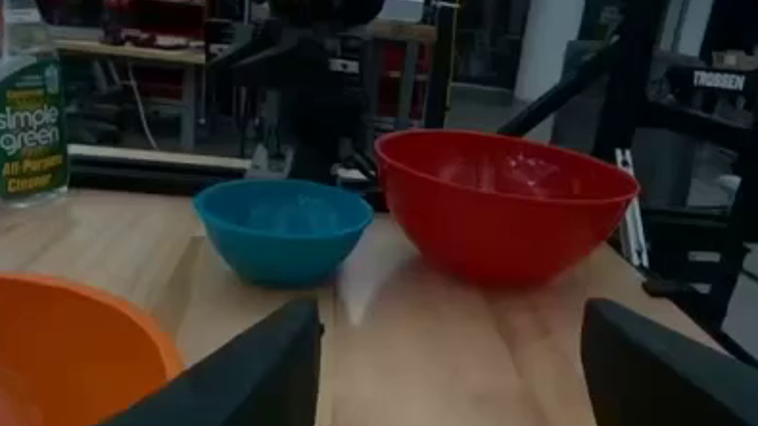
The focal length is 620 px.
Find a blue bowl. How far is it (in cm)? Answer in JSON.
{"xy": [275, 246], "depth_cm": 48.3}
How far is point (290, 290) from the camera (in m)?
0.532
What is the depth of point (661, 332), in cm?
9.2
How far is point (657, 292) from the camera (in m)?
0.621
